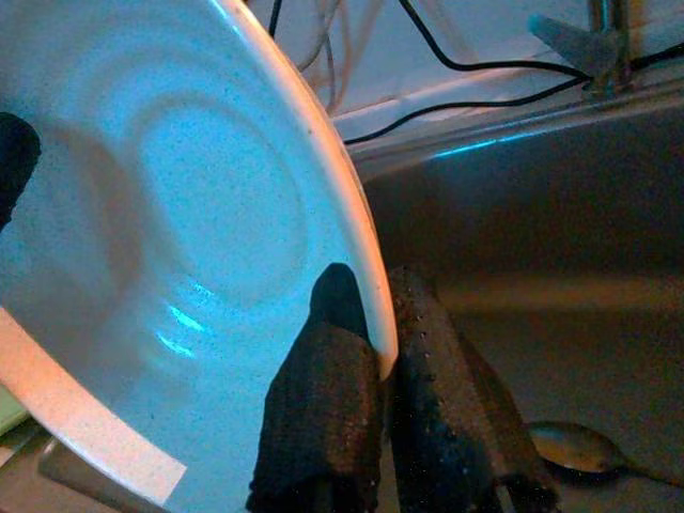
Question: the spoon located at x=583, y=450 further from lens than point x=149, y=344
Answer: yes

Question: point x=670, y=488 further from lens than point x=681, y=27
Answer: no

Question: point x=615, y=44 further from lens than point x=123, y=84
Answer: yes

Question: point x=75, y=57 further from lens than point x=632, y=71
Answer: no

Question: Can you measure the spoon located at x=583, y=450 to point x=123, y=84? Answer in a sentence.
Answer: Taking depth into account, the spoon located at x=583, y=450 and point x=123, y=84 are 14.5 inches apart.

